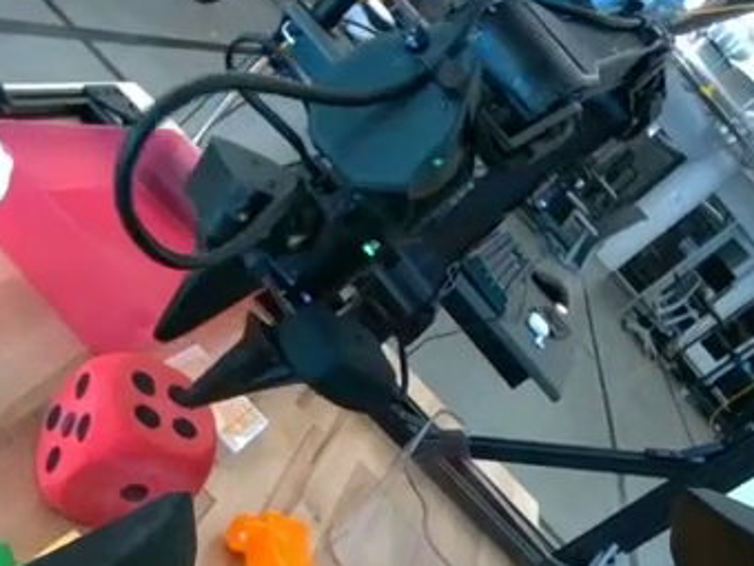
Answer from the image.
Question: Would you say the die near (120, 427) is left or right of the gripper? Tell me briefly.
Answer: The answer is left.

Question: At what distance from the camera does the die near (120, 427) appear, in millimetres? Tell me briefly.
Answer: Approximately 397 millimeters.

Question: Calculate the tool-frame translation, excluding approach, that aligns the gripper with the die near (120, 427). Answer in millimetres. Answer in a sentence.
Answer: Move the gripper 151 millimeters to the left and 98 millimeters down.

